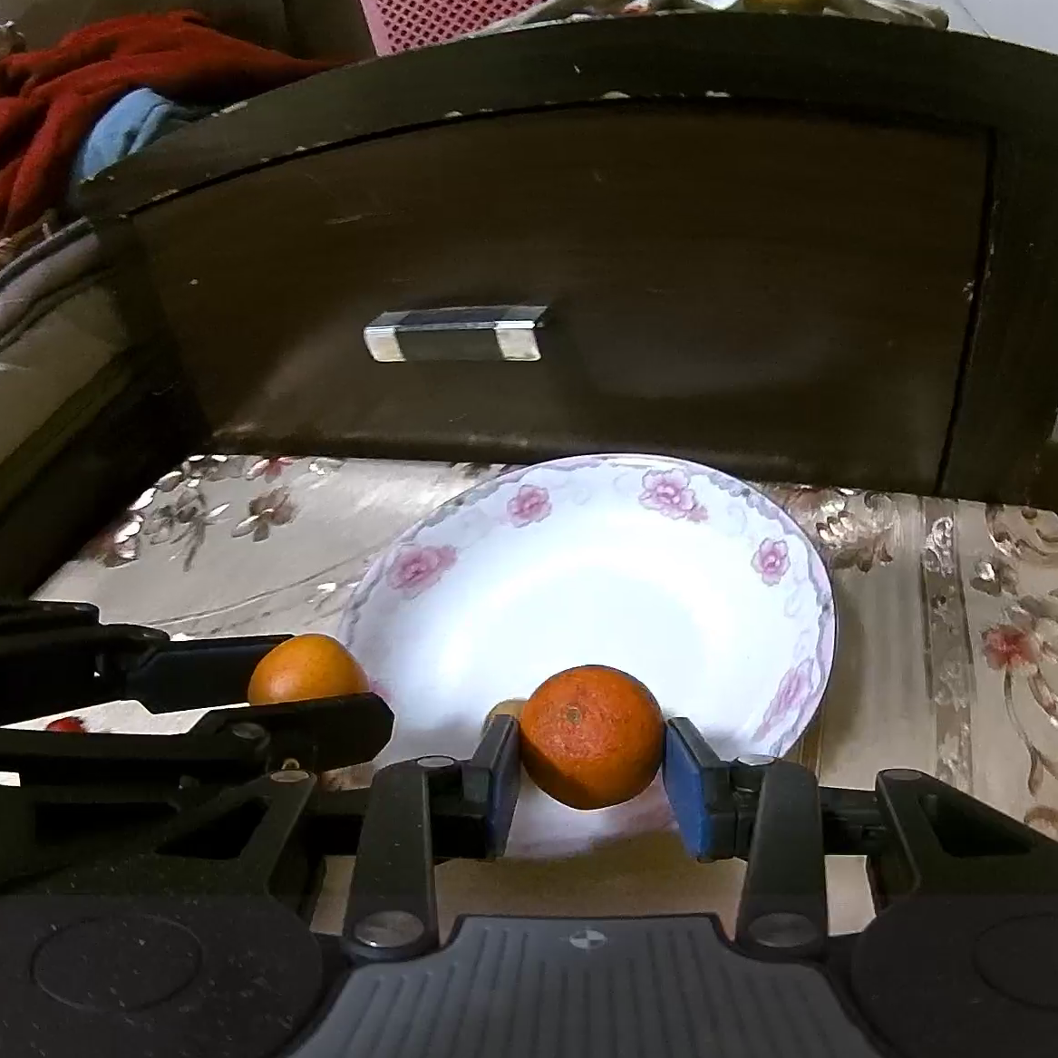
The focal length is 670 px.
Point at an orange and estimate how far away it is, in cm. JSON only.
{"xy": [590, 730], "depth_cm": 13.1}
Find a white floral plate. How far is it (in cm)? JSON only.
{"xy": [661, 570], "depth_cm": 27.4}
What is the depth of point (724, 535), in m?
0.267
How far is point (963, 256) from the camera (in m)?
0.208
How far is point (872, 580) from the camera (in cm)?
26.3
